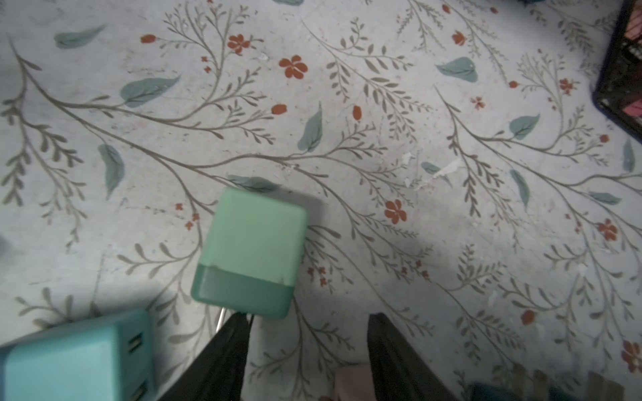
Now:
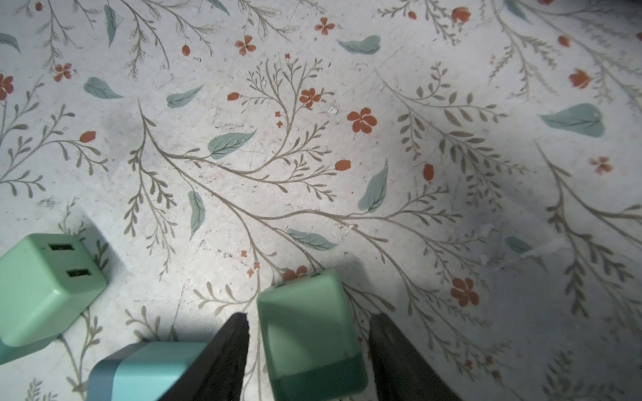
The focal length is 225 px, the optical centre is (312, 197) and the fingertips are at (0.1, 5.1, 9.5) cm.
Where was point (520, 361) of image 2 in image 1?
[440, 259]
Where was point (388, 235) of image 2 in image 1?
[328, 170]
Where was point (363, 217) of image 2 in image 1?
[303, 156]
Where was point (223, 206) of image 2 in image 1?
[147, 158]
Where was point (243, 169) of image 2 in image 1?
[169, 117]
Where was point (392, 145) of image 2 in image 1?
[323, 90]
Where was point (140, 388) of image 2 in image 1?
[50, 366]
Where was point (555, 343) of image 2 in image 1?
[461, 240]
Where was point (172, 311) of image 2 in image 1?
[89, 285]
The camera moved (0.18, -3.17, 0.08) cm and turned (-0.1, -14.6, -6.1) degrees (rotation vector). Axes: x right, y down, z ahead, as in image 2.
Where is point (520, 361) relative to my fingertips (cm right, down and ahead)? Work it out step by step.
Same point in image 1: (440, 259)
Lens distortion: small
Without the rotation = (440, 259) rotated by (0.1, 14.6, 6.1) degrees = (521, 291)
Shift in y = 291 − 361 = -70 px
Pixels from centre = 291 − 197 = 94 px
Depth = (focal length × move down − pixels from centre × move ahead) / shift = (225 × (-3.17) − 94 × 0.08) / (-70) = (-713.25 − 7.52) / (-70) = -720.77 / (-70) = 10.3 cm
Right of the camera ≈ 9.6 cm
Down from the camera ≈ 7.0 cm
From the fingertips = (right, down, depth) − fingertips = (9.6, 7.0, 10.3) − (0.1, 5.1, 9.5) = (9.5, 1.9, 0.8) cm
Between the fingers? no
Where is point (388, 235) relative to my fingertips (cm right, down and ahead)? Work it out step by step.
Same point in image 1: (328, 170)
Lens distortion: small, but non-square pixels can throw off triangulation
Depth ≈ 12.6 cm
Right of the camera = (x − centre x) × depth / focal length = (388 − 312) × 12.6 / 225 = 4.3 cm
Down from the camera = (y − centre y) × depth / focal length = (235 − 197) × 12.6 / 225 = 2.1 cm
From the fingertips = (right, down, depth) − fingertips = (4.3, 2.1, 12.6) − (0.1, 5.1, 9.5) = (4.2, -3.0, 3.1) cm
Between the fingers? no
